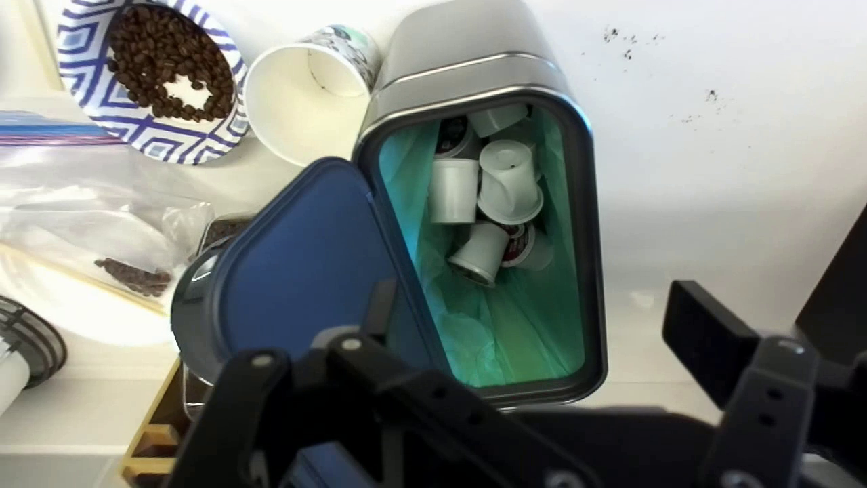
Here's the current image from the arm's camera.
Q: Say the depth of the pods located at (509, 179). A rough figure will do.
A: It's 14 inches away.
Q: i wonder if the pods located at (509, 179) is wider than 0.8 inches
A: Yes.
